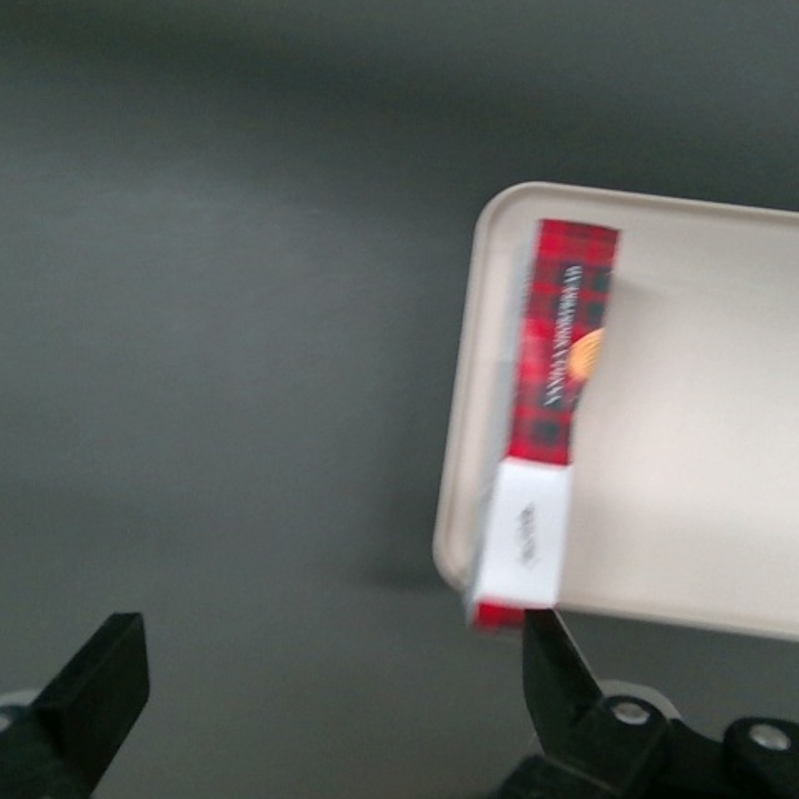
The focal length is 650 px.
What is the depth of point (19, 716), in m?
0.107
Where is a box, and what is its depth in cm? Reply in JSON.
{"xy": [551, 400], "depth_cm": 30.4}
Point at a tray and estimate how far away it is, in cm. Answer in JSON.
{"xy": [739, 433], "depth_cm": 41.3}
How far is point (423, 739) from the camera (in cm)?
44.2
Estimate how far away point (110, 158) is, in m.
0.426
